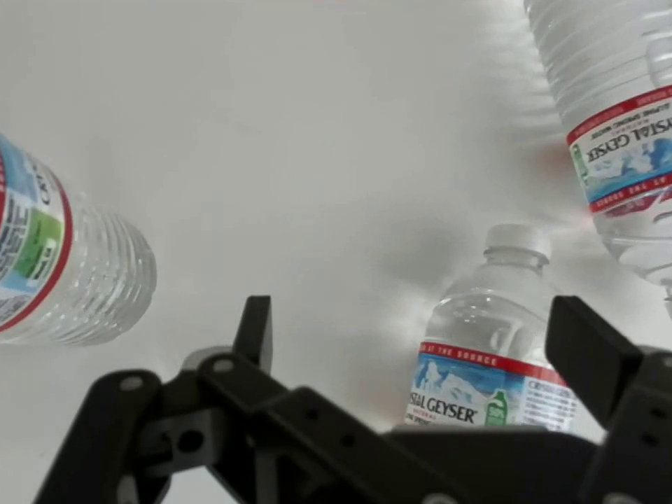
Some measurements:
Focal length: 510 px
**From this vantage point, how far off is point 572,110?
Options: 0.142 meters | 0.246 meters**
0.246 meters

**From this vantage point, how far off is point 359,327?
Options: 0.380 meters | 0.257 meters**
0.257 meters

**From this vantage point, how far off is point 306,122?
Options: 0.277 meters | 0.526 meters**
0.277 meters

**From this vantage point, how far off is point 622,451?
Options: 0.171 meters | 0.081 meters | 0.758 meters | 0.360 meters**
0.081 meters

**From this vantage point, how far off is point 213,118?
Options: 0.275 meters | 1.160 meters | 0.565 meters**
0.275 meters

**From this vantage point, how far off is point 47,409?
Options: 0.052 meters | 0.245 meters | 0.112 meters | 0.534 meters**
0.245 meters

